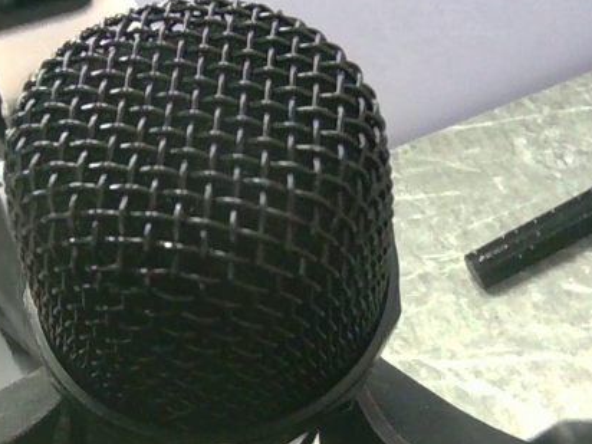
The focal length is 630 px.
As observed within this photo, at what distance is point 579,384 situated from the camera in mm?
527

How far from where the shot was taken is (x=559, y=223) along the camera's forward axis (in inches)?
24.11

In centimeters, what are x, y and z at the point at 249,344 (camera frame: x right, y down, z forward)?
(-0.6, 1.5, 7.4)

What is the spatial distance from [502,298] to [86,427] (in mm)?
582

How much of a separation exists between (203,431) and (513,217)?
655 millimetres

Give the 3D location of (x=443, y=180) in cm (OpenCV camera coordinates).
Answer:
(17.9, -5.1, 77.7)

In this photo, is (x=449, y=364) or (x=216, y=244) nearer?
(x=216, y=244)

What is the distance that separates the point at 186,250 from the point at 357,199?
0.070 ft

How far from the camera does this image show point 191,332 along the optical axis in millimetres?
71

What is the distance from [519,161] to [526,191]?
0.173 feet

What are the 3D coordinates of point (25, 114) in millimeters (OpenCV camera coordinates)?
(-33, -13, 74)

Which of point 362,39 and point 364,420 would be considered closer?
point 364,420

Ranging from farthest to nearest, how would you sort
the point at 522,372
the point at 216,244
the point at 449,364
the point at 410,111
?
the point at 410,111 > the point at 449,364 > the point at 522,372 > the point at 216,244

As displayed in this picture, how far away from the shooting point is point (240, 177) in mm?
69

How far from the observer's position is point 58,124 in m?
0.071

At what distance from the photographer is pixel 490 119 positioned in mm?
825

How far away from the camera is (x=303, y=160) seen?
7.1cm

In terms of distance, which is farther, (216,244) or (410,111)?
(410,111)

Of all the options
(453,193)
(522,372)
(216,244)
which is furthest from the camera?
(453,193)

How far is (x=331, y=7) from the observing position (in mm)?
773

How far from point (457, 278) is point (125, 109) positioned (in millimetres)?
622

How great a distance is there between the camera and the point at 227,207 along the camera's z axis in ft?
0.223
